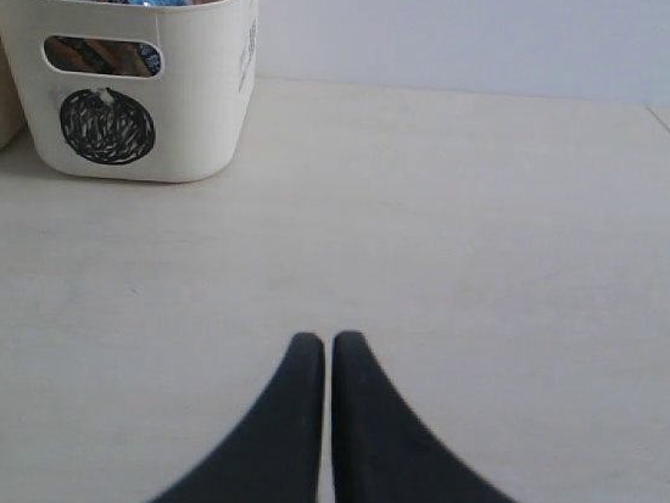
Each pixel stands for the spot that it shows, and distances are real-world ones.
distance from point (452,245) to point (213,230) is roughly 17.4 centimeters
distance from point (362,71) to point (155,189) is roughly 28.5 centimeters
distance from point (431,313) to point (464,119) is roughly 28.9 centimeters
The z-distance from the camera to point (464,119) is 60.4 centimeters.
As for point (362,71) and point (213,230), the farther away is point (362,71).
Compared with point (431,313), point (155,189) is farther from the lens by 8.5 centimeters.
